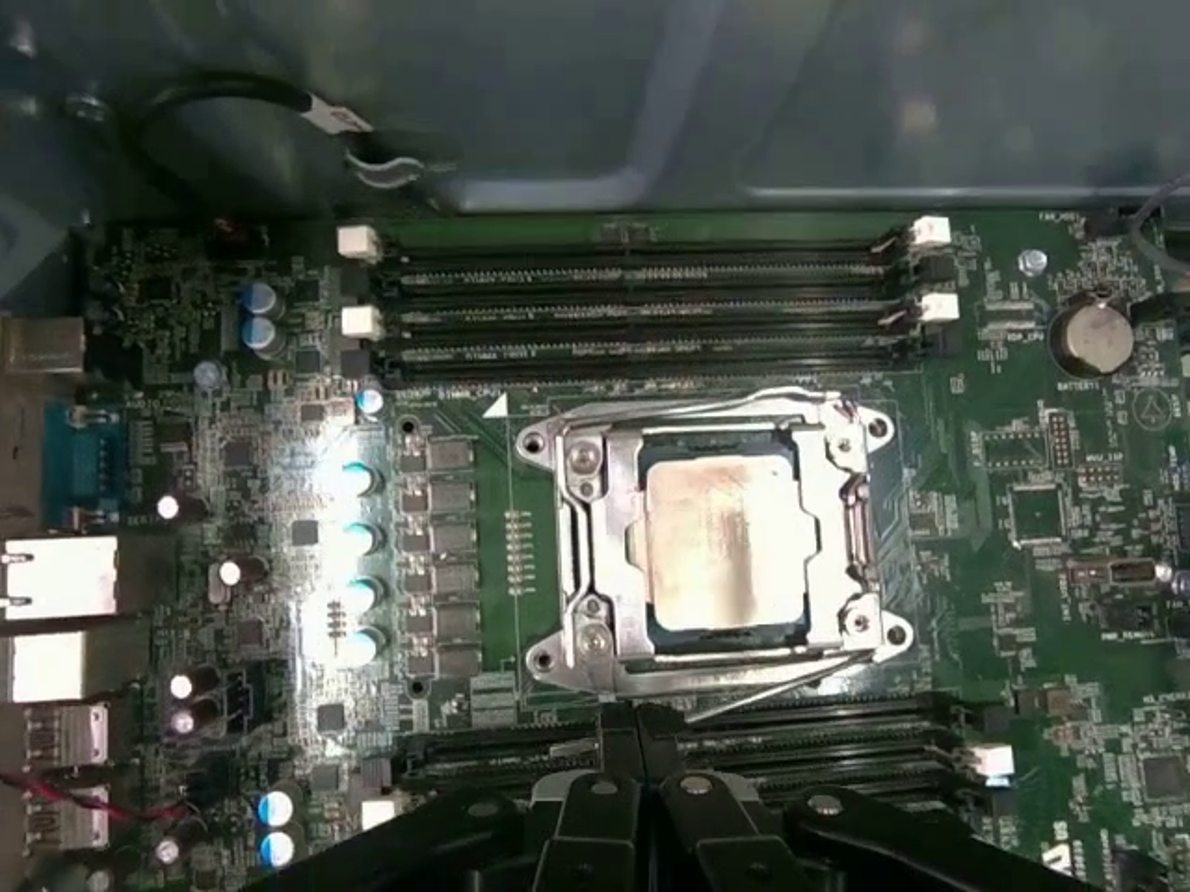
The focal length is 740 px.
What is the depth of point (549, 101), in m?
0.156
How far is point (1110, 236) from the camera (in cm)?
21.6
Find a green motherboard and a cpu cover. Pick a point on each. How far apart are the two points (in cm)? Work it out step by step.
Green motherboard: at (1060, 558), depth: about 20.5 cm
Cpu cover: at (592, 558), depth: about 18.8 cm
Gap in the image plane: about 13.1 cm
Depth gap = 20.5 - 18.8 = 1.7 cm
Total distance = sqrt(gap in the image plane^2 + depth gap^2) = sqrt(13.1^2 + 1.7^2) = 13.2 cm
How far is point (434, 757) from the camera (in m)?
0.180
